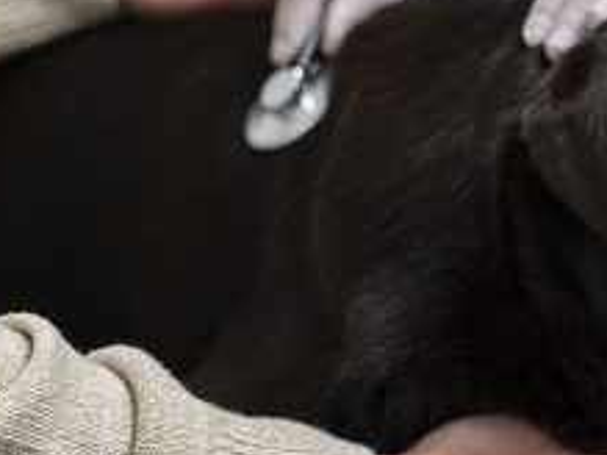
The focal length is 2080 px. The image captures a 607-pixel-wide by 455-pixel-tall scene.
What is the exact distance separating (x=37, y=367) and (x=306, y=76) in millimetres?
375

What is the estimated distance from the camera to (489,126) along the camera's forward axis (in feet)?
3.43

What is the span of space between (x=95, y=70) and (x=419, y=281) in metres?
0.39

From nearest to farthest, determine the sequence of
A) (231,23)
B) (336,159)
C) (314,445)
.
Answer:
(314,445) → (336,159) → (231,23)

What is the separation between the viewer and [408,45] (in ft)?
3.75

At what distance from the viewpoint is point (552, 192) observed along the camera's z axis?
989 millimetres

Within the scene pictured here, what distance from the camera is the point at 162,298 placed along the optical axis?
1.21 meters

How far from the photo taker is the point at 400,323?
1.02 m

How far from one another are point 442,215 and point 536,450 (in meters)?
0.13

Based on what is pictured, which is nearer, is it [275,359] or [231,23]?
[275,359]

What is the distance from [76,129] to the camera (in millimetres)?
1323

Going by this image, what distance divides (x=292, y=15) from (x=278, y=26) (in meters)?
0.01

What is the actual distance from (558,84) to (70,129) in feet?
1.47

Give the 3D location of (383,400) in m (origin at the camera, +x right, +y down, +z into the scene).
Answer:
(0.04, 0.09, 1.02)

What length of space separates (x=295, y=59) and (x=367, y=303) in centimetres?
22

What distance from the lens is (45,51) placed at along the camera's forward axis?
1376mm

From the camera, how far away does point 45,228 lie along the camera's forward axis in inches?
51.2

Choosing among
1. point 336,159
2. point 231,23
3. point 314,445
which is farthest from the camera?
point 231,23

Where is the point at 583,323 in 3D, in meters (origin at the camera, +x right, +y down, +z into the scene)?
(0.14, 0.05, 1.01)

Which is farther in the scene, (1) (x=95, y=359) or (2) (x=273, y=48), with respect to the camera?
(2) (x=273, y=48)

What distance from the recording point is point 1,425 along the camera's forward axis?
0.85 meters

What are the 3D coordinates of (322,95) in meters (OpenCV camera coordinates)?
(0.01, -0.07, 1.18)

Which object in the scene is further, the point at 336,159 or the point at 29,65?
the point at 29,65
